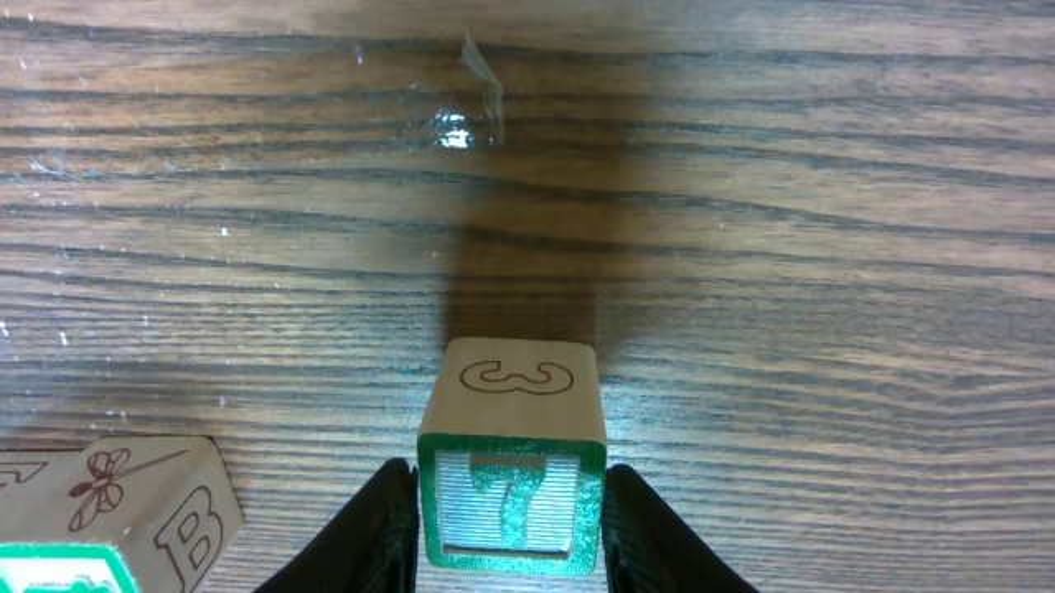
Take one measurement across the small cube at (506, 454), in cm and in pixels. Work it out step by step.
True size ≈ 2.9 cm
Edge pixels: (419, 450), (605, 460)
Apparent size = √((605 − 419)² + (460 − 450)²) = 186 px
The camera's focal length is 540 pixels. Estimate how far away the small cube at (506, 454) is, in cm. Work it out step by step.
Depth = focal length × true size / apparent size = 540 × 2.9 / 186 = 8.4 cm
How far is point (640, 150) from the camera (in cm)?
9.2
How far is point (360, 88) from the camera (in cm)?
9.1
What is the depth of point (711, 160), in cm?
9.2
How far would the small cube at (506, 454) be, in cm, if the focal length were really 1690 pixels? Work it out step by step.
Depth = focal length × true size / apparent size = 1690 × 2.9 / 186 = 26.3 cm
